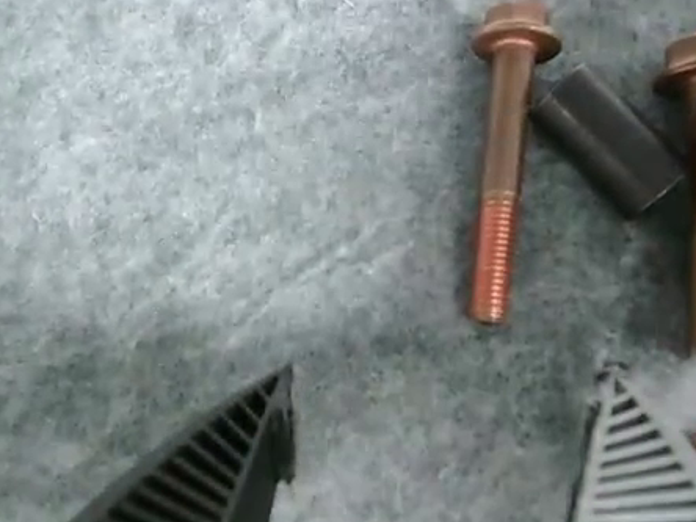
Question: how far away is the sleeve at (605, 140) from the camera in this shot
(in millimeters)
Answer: 162

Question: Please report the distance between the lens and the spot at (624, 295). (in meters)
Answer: 0.164

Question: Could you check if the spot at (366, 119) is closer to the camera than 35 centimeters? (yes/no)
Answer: yes

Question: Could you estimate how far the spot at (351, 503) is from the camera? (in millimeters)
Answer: 156

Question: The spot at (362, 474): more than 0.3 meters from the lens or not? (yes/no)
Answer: no

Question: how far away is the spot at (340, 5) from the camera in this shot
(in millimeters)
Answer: 184

